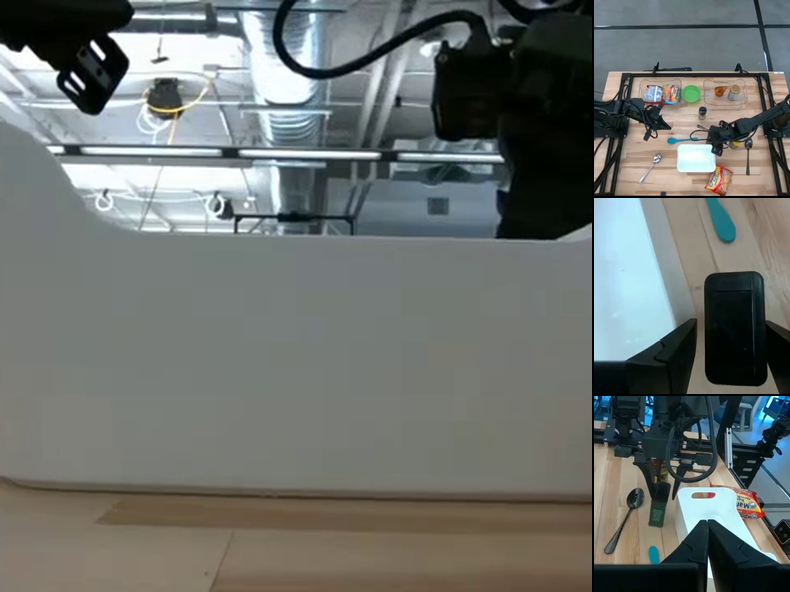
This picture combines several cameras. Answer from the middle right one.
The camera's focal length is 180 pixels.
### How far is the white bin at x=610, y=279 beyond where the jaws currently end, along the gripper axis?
8.9 centimetres more.

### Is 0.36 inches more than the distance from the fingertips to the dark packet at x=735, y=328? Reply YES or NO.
NO

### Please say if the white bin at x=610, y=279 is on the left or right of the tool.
I'm going with left.

